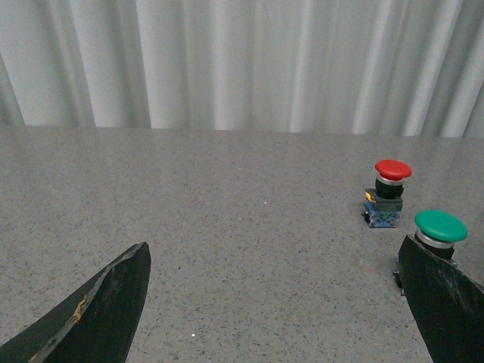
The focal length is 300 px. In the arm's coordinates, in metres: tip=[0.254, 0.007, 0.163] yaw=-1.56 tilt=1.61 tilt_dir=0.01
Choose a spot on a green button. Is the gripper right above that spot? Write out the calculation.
Green button: pixel (439, 226)
Spot straight below the gripper: below the image
Gap right in the image ≈ 0.155 m
Gap up in the image ≈ 0.120 m
Image right, in the arm's axes = (cos(yaw), sin(yaw)) = (cos(-1.56), sin(-1.56)) = (0.011, -1.000)
Image up, in the arm's axes = (-sin(yaw), cos(yaw)) = (1.000, 0.011)
Move = gap right × image right + gap up × image up = 0.155 × (0.011, -1.000) + 0.120 × (1.000, 0.011) = (0.122, -0.154) m
Target = tip + move = (0.254, 0.007) + (0.122, -0.154) = (0.376, -0.147) m
Distance to move = √(0.122² + (-0.154)²) = 0.196 m
Lined up (within 0.02 m)? 0.196 ≥ 0.02, so no
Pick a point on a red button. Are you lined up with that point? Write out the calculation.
Red button: pixel (387, 193)
Spot straight below the gripper: below the image
Gap right in the image ≈ 0.161 m
Gap up in the image ≈ 0.219 m
Image right, in the arm's axes = (cos(yaw), sin(yaw)) = (cos(-1.56), sin(-1.56)) = (0.011, -1.000)
Image up, in the arm's axes = (-sin(yaw), cos(yaw)) = (1.000, 0.011)
Move = gap right × image right + gap up × image up = 0.161 × (0.011, -1.000) + 0.219 × (1.000, 0.011) = (0.221, -0.159) m
Target = tip + move = (0.254, 0.007) + (0.221, -0.159) = (0.475, -0.152) m
Distance to move = √(0.221² + (-0.159)²) = 0.272 m
Lined up (within 0.02 m)? 0.272 ≥ 0.02, so no
